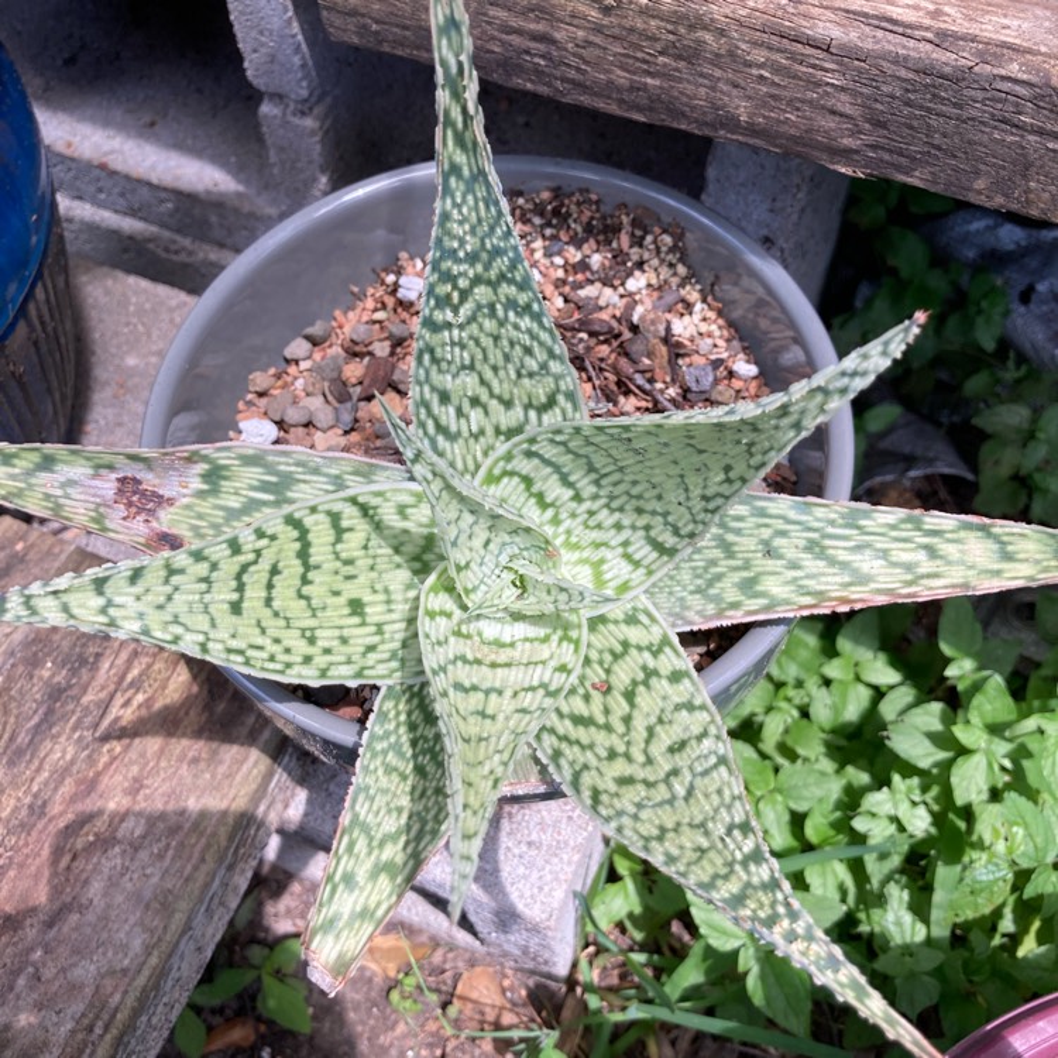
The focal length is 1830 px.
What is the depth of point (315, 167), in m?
0.784
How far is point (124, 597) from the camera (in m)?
0.509
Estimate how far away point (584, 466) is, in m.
0.531
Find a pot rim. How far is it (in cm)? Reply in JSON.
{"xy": [563, 178], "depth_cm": 69.1}
